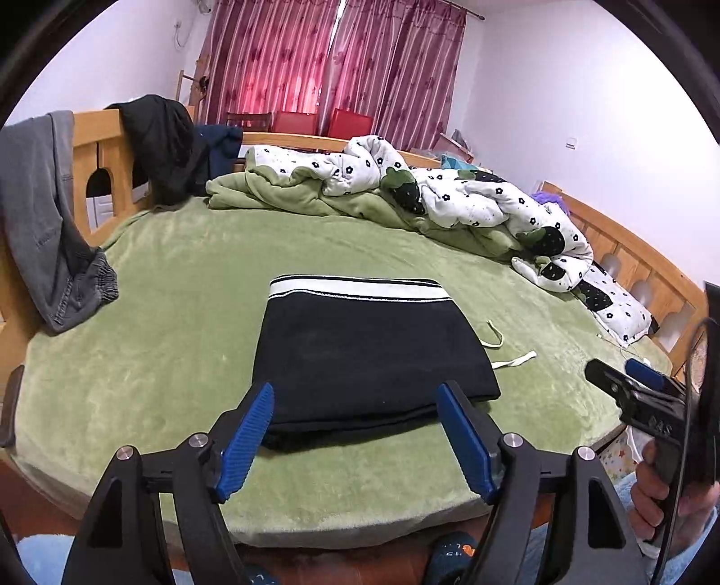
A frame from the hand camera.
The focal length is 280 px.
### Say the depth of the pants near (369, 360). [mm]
362

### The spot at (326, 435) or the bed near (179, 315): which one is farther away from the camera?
bed near (179, 315)

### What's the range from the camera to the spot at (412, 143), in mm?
2303

